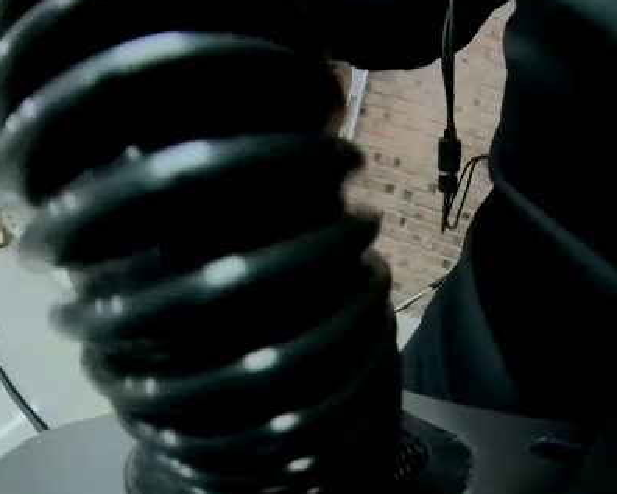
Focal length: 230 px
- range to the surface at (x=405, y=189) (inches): 40.2
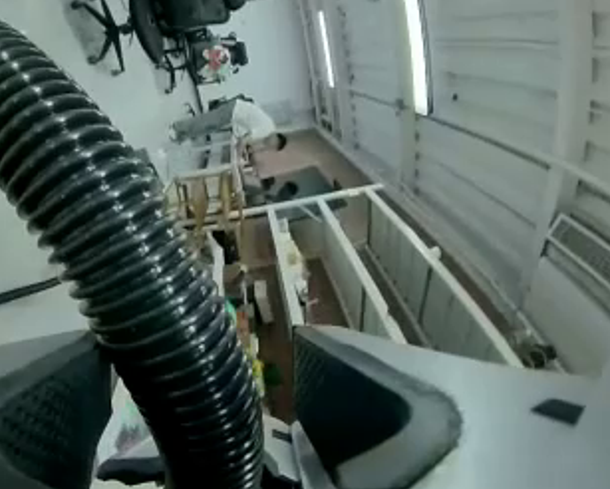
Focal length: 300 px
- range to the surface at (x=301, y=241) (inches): 129.7
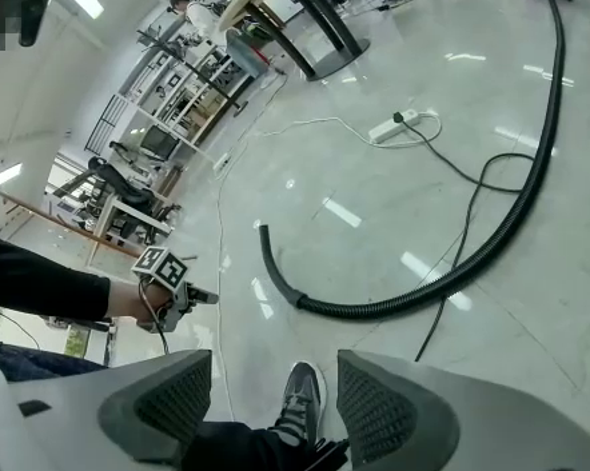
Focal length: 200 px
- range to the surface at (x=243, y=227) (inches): 38.7
